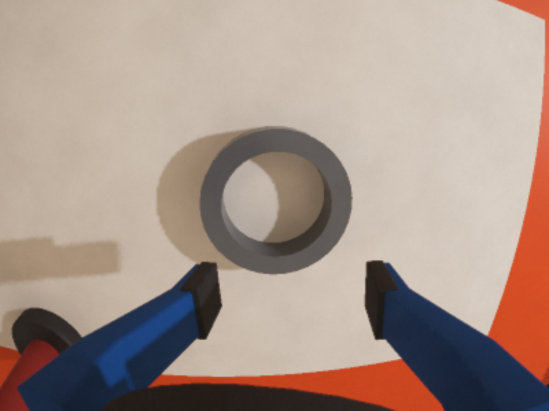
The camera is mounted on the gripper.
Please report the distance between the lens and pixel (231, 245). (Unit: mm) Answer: 232 millimetres
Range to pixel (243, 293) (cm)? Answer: 27.3 centimetres
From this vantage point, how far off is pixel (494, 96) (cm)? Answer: 23.5 centimetres
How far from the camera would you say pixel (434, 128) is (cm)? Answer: 24.0 centimetres
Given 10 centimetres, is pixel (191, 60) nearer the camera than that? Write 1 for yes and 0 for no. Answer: 0
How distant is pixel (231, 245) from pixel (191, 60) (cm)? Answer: 13.3 centimetres
